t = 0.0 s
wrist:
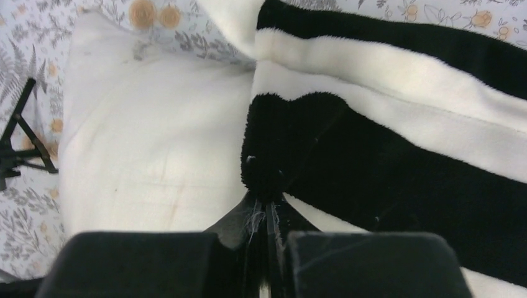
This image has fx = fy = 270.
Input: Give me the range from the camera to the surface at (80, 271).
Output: Roughly 0.031 meters.
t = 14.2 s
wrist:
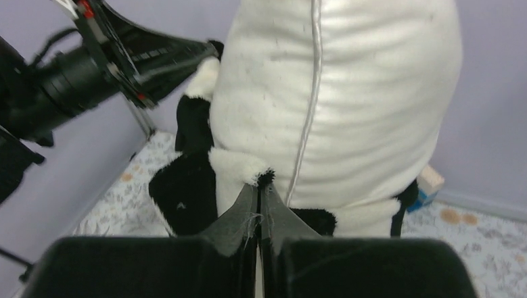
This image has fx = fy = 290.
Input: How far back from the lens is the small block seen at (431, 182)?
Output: Roughly 0.614 meters.
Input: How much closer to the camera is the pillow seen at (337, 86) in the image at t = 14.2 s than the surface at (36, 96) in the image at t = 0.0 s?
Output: 0.264 meters.
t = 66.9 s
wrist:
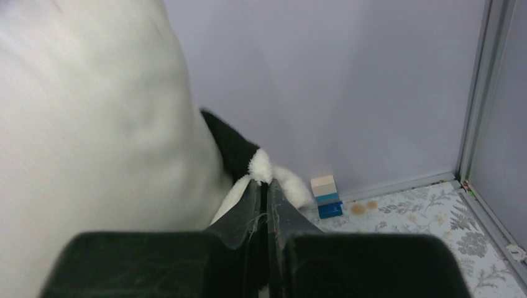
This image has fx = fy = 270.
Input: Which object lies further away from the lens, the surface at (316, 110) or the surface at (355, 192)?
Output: The surface at (355, 192).
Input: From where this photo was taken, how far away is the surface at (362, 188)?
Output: Roughly 0.794 meters.
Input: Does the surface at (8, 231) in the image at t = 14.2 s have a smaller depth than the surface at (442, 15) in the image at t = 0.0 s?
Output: No.
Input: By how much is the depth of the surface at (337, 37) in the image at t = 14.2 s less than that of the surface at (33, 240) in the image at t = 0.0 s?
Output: 0.303 meters.
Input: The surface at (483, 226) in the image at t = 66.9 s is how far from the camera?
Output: Roughly 0.613 meters.
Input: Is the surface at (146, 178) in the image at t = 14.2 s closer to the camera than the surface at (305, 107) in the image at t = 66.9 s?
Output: No.
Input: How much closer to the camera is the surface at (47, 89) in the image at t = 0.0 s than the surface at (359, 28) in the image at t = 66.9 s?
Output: 0.107 meters.
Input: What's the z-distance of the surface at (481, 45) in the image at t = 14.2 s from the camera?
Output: Roughly 0.448 meters.
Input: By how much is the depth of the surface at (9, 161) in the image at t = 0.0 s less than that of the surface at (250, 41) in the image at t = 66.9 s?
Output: 0.169 meters.
